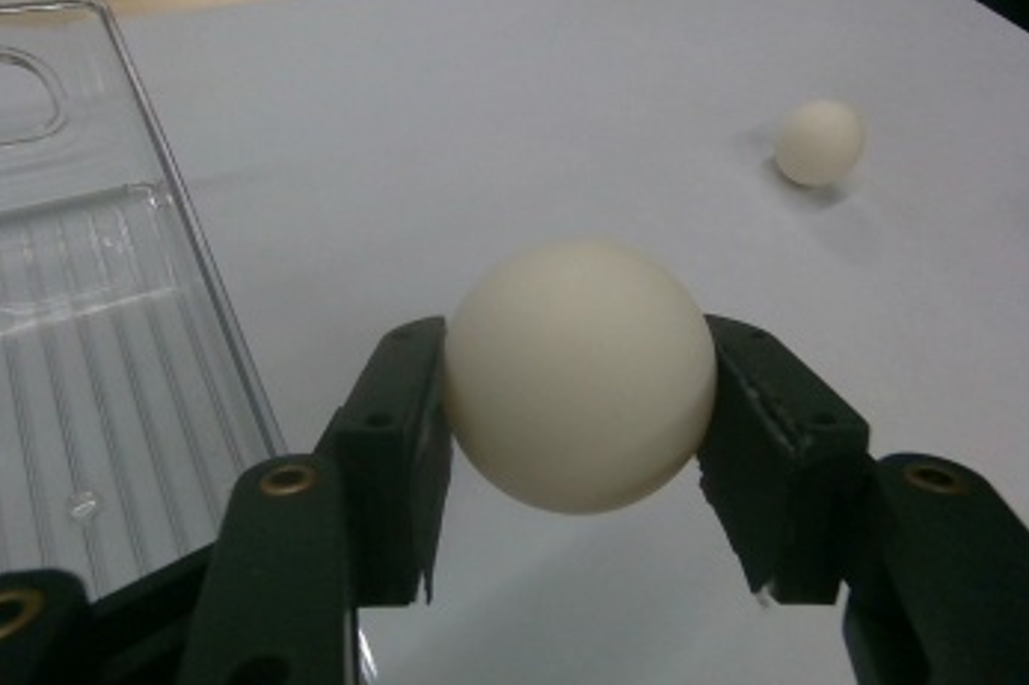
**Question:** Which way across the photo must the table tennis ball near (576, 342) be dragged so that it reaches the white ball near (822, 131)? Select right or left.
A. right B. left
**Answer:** A.

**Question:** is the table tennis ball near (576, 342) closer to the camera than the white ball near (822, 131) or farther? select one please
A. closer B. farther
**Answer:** A.

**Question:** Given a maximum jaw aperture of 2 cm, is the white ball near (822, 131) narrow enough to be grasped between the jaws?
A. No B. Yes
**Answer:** A.

